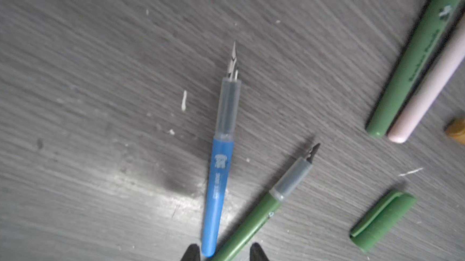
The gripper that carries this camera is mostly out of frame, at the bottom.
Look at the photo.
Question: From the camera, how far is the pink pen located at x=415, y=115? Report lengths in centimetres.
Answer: 11.9

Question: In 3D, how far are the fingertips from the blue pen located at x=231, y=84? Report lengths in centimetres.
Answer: 8.4

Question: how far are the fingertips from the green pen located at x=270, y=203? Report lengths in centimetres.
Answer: 4.5

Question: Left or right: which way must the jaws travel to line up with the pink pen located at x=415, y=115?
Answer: right

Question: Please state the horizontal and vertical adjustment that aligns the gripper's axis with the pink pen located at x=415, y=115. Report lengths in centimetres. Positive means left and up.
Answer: -12.9, 5.5

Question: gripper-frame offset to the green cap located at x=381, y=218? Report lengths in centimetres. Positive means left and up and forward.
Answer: -13.0, -2.3, 4.5

